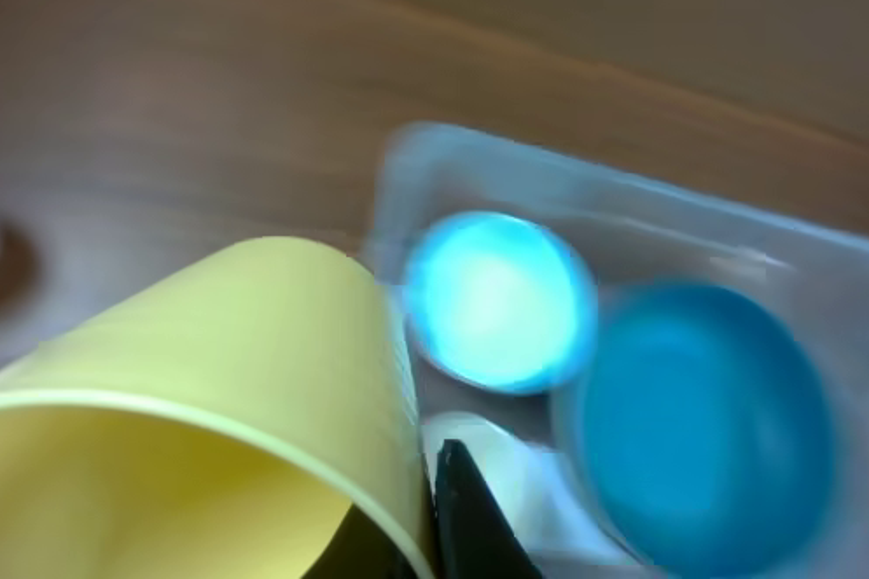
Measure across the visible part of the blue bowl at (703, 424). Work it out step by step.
Actual size ≈ 18.2 cm
Opposite edges: (576, 430), (833, 430)
Size in the image = 833 - 576 = 257 px
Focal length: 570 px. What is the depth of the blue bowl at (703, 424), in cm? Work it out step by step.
Depth = focal length · actual size / size in the image = 570 · 18.2 / 257 = 40.4 cm
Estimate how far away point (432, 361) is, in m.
0.423
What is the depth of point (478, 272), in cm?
40.7
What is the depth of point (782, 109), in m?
0.574
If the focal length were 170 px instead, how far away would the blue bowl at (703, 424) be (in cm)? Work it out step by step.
Depth = focal length · actual size / size in the image = 170 · 18.2 / 257 = 12.0 cm
